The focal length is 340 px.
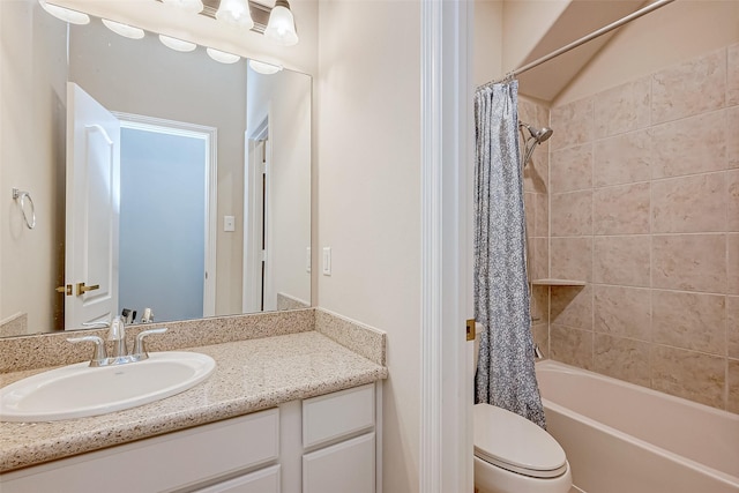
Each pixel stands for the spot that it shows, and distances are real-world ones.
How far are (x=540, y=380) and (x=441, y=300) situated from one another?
1656 millimetres

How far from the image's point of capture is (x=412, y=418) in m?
1.00

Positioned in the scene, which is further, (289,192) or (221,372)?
(289,192)

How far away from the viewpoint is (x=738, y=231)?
159 cm

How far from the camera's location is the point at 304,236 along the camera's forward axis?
1.55m

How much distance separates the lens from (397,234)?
3.46 feet

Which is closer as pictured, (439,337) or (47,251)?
(439,337)

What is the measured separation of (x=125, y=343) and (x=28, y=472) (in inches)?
17.8

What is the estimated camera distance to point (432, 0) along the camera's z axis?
36.1 inches

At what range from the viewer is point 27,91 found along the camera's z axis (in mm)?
1061

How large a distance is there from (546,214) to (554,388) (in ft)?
3.69

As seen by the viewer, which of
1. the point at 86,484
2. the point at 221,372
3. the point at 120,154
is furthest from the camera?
the point at 120,154

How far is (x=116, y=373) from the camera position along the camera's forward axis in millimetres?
1021

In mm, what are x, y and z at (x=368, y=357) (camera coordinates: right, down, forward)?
(-2, 376, 1161)

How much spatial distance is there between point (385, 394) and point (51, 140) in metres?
1.37

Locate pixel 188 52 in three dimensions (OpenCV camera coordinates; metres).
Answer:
(-0.70, -0.75, 1.33)

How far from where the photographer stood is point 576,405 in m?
2.05

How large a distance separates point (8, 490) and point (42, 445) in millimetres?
96

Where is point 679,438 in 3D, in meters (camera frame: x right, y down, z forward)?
(1.53, 0.95, 1.69)

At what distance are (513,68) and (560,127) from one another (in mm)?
555

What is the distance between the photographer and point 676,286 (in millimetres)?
1793

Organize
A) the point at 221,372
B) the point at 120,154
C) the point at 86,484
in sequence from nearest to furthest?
the point at 86,484 → the point at 221,372 → the point at 120,154
